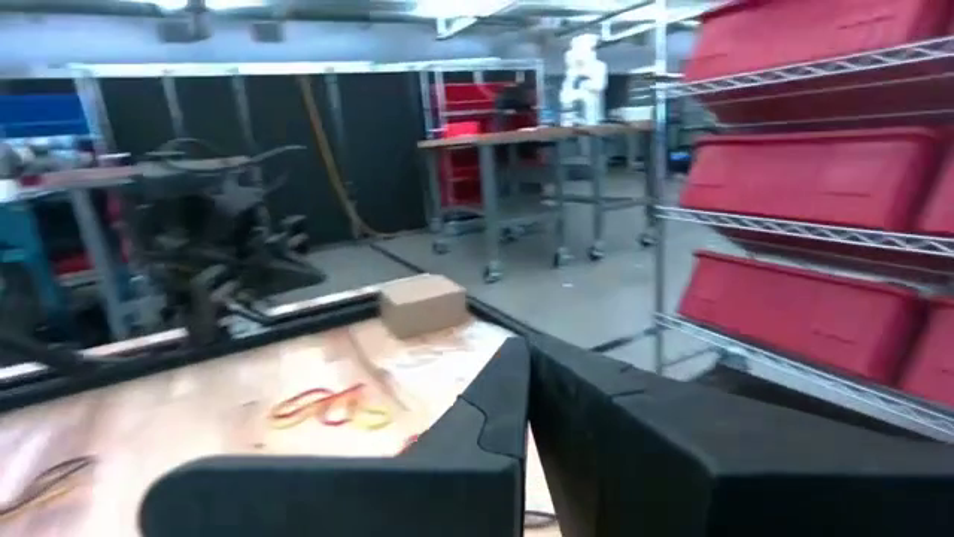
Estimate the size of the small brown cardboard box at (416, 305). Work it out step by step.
Actual size ≈ 13.0 cm
Endpoints: (380, 314), (464, 294)
Size in pixels = √((464 − 380)² + (314 − 294)²) = 86 px
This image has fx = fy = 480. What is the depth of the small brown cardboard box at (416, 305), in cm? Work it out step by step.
Depth = focal length × actual size / size in pixels = 480 × 13.0 / 86 = 72.6 cm
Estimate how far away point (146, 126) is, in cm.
392.9
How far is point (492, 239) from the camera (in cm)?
358.9
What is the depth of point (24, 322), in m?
2.358
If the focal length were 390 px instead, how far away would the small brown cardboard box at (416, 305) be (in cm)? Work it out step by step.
Depth = focal length × actual size / size in pixels = 390 × 13.0 / 86 = 59.0 cm
